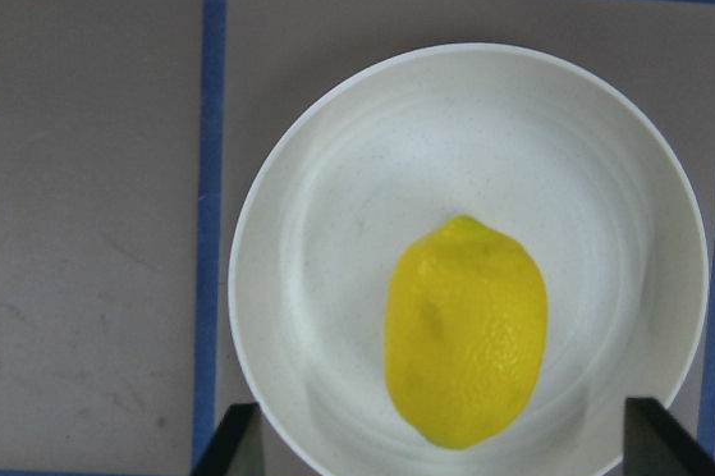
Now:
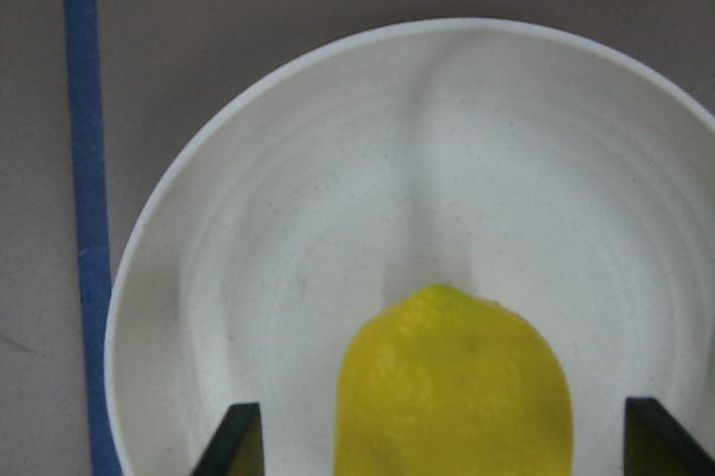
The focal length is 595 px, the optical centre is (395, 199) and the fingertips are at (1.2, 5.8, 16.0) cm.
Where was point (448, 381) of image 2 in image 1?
[471, 270]
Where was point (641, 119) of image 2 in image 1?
[599, 117]
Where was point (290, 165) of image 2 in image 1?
[357, 140]
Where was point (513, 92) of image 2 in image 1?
[513, 95]
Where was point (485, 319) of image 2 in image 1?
[494, 236]
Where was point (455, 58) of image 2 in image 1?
[476, 70]
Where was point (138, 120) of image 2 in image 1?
[249, 104]
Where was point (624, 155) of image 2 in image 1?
[588, 142]
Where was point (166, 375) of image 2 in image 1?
[263, 286]
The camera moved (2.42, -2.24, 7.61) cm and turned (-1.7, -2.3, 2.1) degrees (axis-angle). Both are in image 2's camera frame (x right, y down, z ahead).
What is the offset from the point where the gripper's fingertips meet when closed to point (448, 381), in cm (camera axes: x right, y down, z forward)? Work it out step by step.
In image 1: (471, 270)
Lens distortion: small
Corrected for the turn = (471, 270) rotated by (1.7, 2.3, -2.1) degrees = (497, 249)
Parallax in y = 249 - 381 = -132 px
Pixels from centre = 249 - 199 = 50 px
Depth = (focal length · move down - pixels from centre · move ahead) / parallax = (595 · (-2.24) - 50 · 7.61) / (-132) = (-1332.8 - 380.5) / (-132) = -1713.3 / (-132) = 13.0 cm
Right of the camera = (x - centre x) · depth / focal length = (448 - 395) · 13.0 / 595 = 1.2 cm
Down from the camera = (y - centre y) · depth / focal length = (381 - 199) · 13.0 / 595 = 4.0 cm
Offset = (right, down, depth) - fingertips = (1.2, 4.0, 13.0) - (1.2, 5.8, 16.0) = (0.0, -1.8, -3.0) cm
Would closing now pinch that exact spot? no
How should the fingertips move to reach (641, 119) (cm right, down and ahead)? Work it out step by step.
In image 1: (599, 117)
Lens distortion: small
Corrected for the turn = (599, 117) rotated by (1.7, 2.3, -2.1) degrees = (624, 90)
Parallax in y = 90 - 119 = -29 px
Pixels from centre = 90 - 199 = -109 px
Depth = (focal length · move down - pixels from centre · move ahead) / parallax = (595 · (-2.24) - (-109) · 7.61) / (-29) = (-1332.8 - (-829.49)) / (-29) = -503.31 / (-29) = 17.4 cm
Right of the camera = (x - centre x) · depth / focal length = (641 - 395) · 17.4 / 595 = 7.2 cm
Down from the camera = (y - centre y) · depth / focal length = (119 - 199) · 17.4 / 595 = -2.3 cm
Offset = (right, down, depth) - fingertips = (7.2, -2.3, 17.4) - (1.2, 5.8, 16.0) = (6.0, -8.1, 1.4) cm
Would closing now pinch that exact spot? no
